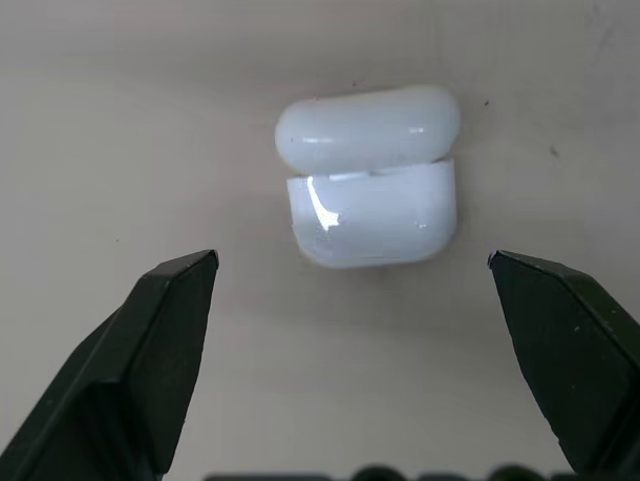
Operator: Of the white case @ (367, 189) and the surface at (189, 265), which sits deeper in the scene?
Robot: The white case @ (367, 189) lies farther out.
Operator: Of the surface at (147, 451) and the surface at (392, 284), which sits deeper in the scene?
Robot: The surface at (392, 284) lies farther out.
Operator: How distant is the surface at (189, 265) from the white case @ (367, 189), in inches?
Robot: Approximately 2.0 inches.
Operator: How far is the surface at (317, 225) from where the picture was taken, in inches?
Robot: About 4.5 inches from the camera.
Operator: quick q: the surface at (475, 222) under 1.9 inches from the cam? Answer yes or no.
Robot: no
